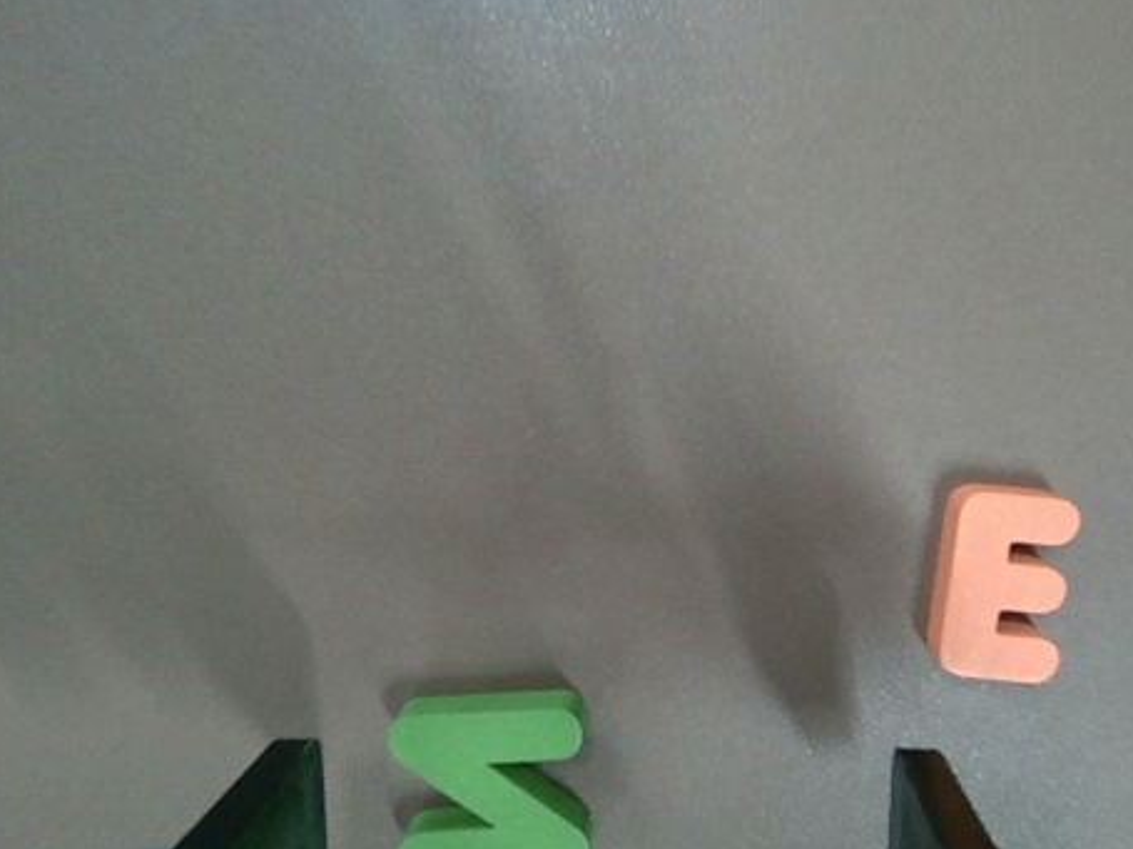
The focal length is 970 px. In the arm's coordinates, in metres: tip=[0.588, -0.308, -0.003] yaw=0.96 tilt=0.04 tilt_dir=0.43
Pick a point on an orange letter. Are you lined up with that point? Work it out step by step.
Orange letter: pixel (987, 636)
Where the gripper would land: (610, 780)
Offset right in the picture ~ 0.062 m
Offset up in the picture ~ 0.028 m
Picture right, in the arm's axes = (cos(yaw), sin(yaw)) = (cos(0.96), sin(0.96)) = (0.574, 0.819)
Picture up, in the arm's axes = (-sin(yaw), cos(yaw)) = (-0.819, 0.574)
Move = offset right * picture right + offset up * picture up = 0.062 * (0.574, 0.819) + 0.028 * (-0.819, 0.574) = (0.013, 0.067) m
Target = tip + move = (0.588, -0.308) + (0.013, 0.067) = (0.601, -0.241) m
Length of the move = sqrt(0.013**2 + 0.067**2) = 0.068 m
Lined up (within 0.02 m)? 0.068 >= 0.02, so no
